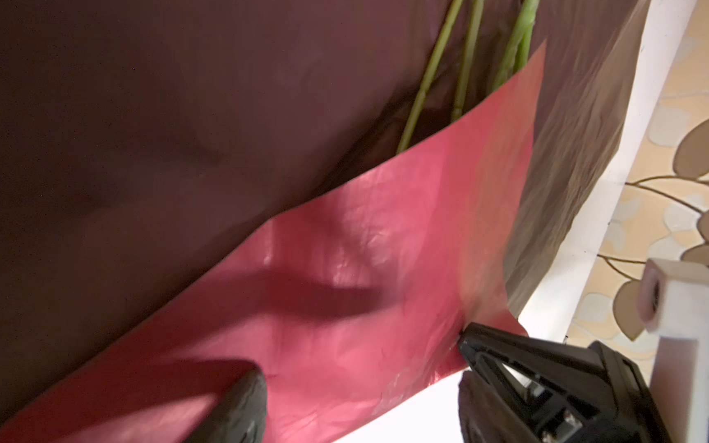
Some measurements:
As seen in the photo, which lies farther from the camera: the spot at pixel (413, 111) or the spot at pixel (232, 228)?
The spot at pixel (413, 111)

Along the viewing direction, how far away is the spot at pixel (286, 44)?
2.8 in

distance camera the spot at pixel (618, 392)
5.9 in

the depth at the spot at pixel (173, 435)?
3.1 in

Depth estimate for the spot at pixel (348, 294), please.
4.2 in

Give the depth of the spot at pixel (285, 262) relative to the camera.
3.5 in

